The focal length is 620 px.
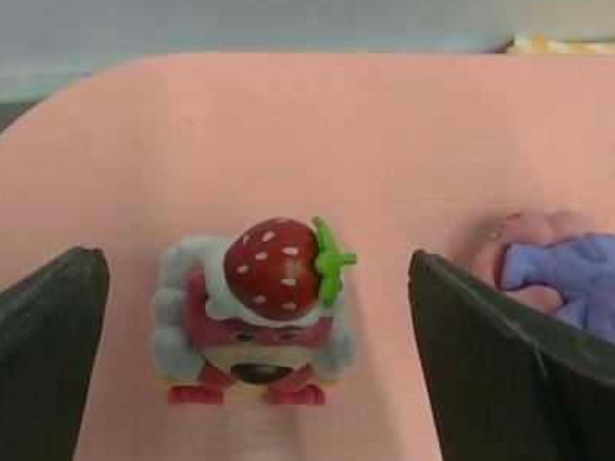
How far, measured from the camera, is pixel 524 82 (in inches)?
9.55

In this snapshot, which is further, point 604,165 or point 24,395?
point 604,165

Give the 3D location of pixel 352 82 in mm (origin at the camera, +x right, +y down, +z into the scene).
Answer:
(16, -55, 227)

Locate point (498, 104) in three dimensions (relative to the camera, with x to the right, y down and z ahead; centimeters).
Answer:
(7.3, -4.8, 23.6)

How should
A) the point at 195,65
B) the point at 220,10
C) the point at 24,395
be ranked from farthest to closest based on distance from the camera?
the point at 220,10, the point at 195,65, the point at 24,395

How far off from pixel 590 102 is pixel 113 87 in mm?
183

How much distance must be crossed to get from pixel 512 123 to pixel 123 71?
0.145 meters

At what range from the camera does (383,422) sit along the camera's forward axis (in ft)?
0.615

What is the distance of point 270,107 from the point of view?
21.7 cm

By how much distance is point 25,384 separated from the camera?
9.7 centimetres

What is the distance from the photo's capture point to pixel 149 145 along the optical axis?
0.668 ft

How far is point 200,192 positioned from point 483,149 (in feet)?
0.343

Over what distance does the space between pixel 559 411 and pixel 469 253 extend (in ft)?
0.439

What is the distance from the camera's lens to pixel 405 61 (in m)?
0.235

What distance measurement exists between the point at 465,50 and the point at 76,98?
0.588m

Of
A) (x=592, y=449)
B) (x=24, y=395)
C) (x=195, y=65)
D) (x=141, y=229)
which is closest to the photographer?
(x=592, y=449)

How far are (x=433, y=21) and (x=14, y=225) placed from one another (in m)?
0.550

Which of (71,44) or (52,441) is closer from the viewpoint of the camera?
(52,441)

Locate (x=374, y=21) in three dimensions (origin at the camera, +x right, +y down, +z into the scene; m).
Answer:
(0.068, -0.214, 0.619)

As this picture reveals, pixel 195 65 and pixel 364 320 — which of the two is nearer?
pixel 364 320

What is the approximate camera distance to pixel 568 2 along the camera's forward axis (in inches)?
25.64

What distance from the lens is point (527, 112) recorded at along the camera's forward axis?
0.779 ft

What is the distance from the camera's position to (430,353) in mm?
132
